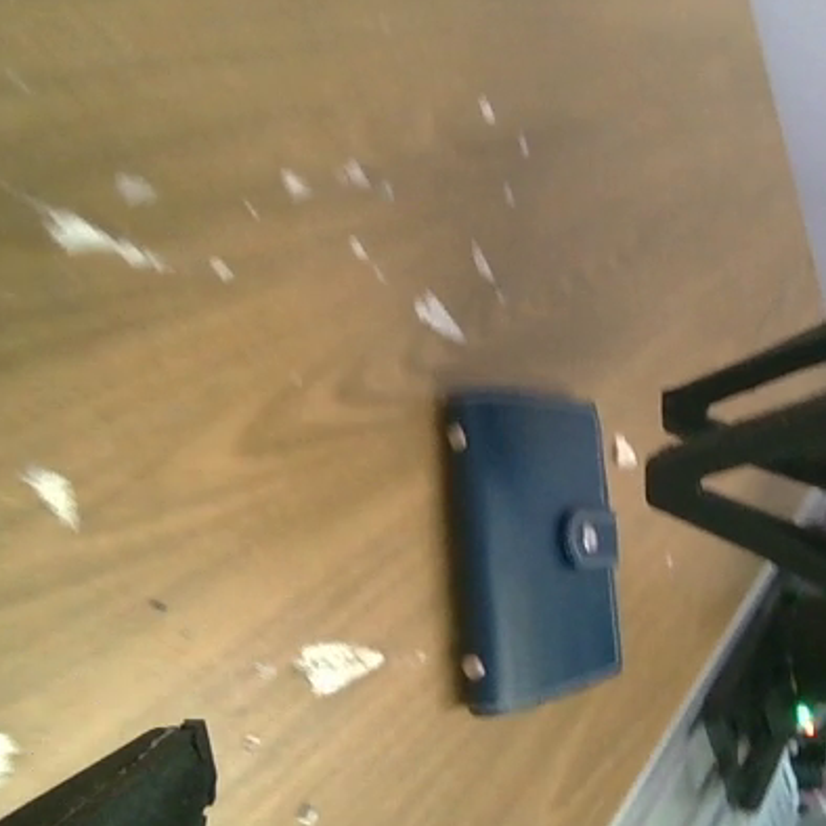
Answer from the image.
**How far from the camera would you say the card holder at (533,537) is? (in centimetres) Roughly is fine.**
28 cm

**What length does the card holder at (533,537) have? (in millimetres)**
104 mm

